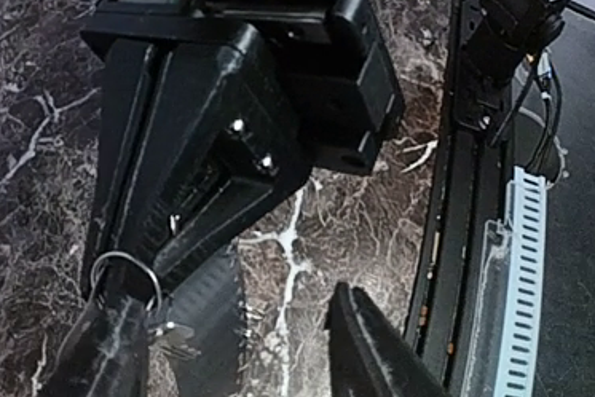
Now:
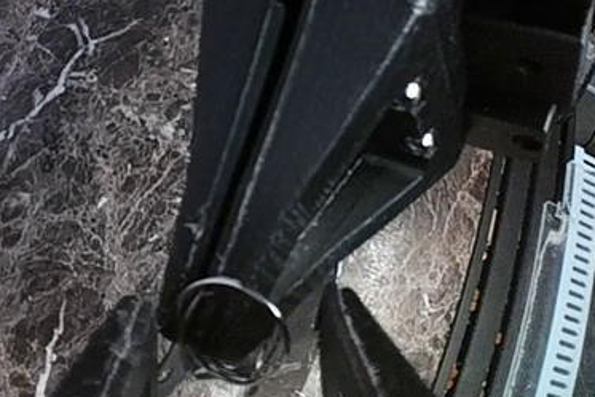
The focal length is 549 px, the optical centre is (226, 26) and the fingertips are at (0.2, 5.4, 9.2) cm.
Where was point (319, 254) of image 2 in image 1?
[193, 244]
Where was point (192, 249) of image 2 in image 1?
[98, 236]
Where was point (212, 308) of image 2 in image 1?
[112, 274]
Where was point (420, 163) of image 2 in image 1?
[269, 180]
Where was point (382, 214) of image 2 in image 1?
[241, 216]
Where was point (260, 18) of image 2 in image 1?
[136, 82]
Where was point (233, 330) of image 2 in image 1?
[127, 289]
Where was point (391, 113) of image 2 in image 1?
[226, 141]
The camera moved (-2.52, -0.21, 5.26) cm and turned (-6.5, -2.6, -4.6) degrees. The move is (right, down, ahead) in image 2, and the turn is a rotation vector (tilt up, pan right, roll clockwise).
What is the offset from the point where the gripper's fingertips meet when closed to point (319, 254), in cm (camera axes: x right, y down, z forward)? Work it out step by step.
In image 1: (193, 244)
Lens distortion: too large to triangulate
Depth ≈ 10.9 cm
Right of the camera ≈ 2.0 cm
Down from the camera ≈ 4.9 cm
Offset = (right, down, depth) - fingertips = (2.0, 4.9, 10.9) - (0.2, 5.4, 9.2) = (1.8, -0.5, 1.7) cm
Would the fingertips close on that exact spot? no
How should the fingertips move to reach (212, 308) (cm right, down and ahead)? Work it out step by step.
In image 1: (112, 274)
Lens distortion: large, but it mostly cancels out here
Corrected for the turn = (112, 274) rotated by (6.5, 2.6, 4.6) degrees = (126, 192)
Disparity in y = 192 - 308 = -116 px
Pixels from centre = 192 - 26 = 166 px
Depth = (focal length · move down - pixels from centre · move ahead) / disparity = (549 · (-0.21) - 166 · 5.26) / (-116) = (-115.29 - 873.16) / (-116) = -988.45 / (-116) = 8.5 cm
Right of the camera ≈ -0.2 cm
Down from the camera ≈ 4.8 cm
Offset = (right, down, depth) - fingertips = (-0.2, 4.8, 8.5) - (0.2, 5.4, 9.2) = (-0.4, -0.6, -0.7) cm
Would the fingertips close on that exact spot? yes
